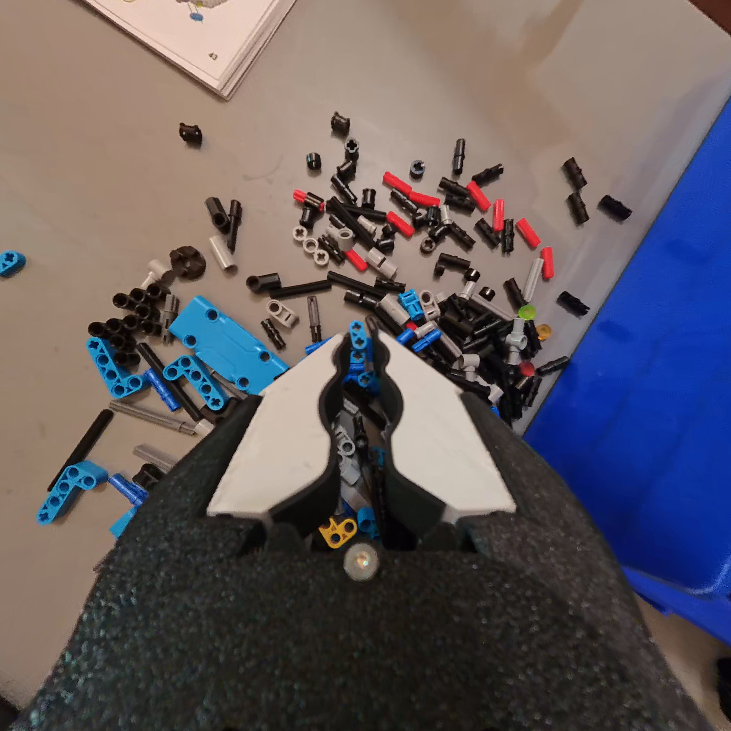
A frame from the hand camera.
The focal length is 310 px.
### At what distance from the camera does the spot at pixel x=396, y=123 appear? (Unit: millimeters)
159

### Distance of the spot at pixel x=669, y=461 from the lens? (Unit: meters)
0.084

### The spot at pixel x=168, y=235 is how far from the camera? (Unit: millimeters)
154

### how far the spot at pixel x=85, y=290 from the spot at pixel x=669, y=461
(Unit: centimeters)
24.2

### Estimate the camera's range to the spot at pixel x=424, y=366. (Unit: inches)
4.2

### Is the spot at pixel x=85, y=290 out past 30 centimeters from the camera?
no

